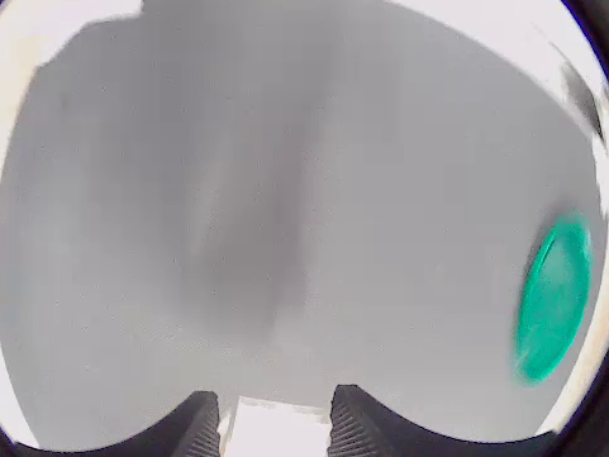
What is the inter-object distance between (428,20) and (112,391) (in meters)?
0.21

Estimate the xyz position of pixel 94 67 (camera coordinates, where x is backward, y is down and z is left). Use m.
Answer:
(-0.107, -0.066, 0.086)

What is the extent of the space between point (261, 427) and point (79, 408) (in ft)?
0.30

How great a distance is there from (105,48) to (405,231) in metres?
0.14

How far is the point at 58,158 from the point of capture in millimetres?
106

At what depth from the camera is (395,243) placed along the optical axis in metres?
0.12

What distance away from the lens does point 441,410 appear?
119 millimetres

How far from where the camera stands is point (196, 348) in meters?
0.11

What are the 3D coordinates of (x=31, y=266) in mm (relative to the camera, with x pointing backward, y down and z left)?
(-104, 19, 116)

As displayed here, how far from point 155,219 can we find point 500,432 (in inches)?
8.39

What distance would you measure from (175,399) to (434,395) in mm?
102

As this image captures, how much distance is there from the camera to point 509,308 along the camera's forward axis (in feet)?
0.40

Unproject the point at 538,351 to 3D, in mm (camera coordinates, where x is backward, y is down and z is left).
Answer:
(-123, 67, -126)

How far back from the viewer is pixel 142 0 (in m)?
0.11

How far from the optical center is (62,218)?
4.19 inches

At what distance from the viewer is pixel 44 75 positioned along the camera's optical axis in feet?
0.34

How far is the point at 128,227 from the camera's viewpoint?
109 mm

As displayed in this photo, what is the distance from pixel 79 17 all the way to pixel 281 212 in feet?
0.48
